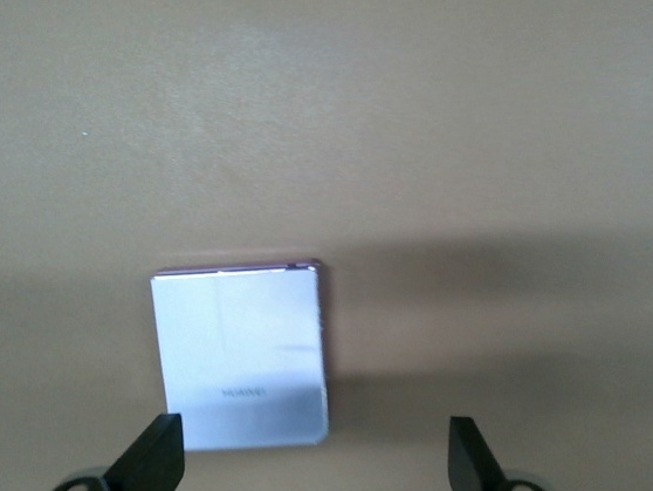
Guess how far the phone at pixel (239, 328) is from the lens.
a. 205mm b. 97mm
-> a.
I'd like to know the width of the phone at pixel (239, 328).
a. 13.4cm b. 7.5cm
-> b.
